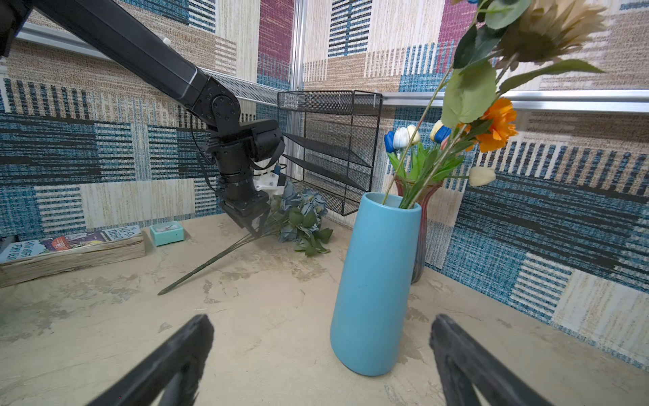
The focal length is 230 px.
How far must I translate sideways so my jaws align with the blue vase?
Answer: 0.067m to the right or so.
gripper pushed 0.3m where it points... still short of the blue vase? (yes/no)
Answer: no
